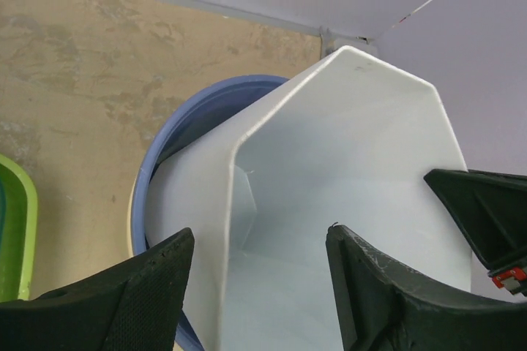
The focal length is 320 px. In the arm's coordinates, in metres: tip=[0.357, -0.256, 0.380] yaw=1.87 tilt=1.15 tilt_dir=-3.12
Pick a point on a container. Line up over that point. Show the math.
Container: at (15, 261)
Going straight down, the gripper lands at: (138, 246)
Offset right in the image: about -0.127 m
Offset up in the image: about -0.019 m
Image right, in the arm's axes = (cos(yaw), sin(yaw)) = (cos(1.87), sin(1.87)) = (-0.295, 0.956)
Image up, in the arm's axes = (-sin(yaw), cos(yaw)) = (-0.956, -0.295)
Move = offset right * image right + offset up * image up = -0.127 * (-0.295, 0.956) + (-0.019) * (-0.956, -0.295) = (0.056, -0.116) m
Goal = tip + move = (0.357, -0.256) + (0.056, -0.116) = (0.413, -0.372) m
Length of the move = sqrt(0.056^2 + (-0.116)^2) = 0.129 m
Lined up before the move (within 0.02 m)? 0.129 >= 0.02, so no
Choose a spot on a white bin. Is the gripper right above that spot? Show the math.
White bin: at (340, 155)
Going straight down, the gripper lands at: (138, 246)
Offset right in the image: about 0.118 m
Offset up in the image: about 0.079 m
Image right, in the arm's axes = (cos(yaw), sin(yaw)) = (cos(1.87), sin(1.87)) = (-0.295, 0.956)
Image up, in the arm's axes = (-sin(yaw), cos(yaw)) = (-0.956, -0.295)
Move = offset right * image right + offset up * image up = 0.118 * (-0.295, 0.956) + 0.079 * (-0.956, -0.295) = (-0.110, 0.090) m
Goal = tip + move = (0.357, -0.256) + (-0.110, 0.090) = (0.247, -0.166) m
Length of the move = sqrt((-0.110)^2 + 0.090^2) = 0.142 m
Lined up (within 0.02 m)? 0.142 >= 0.02, so no
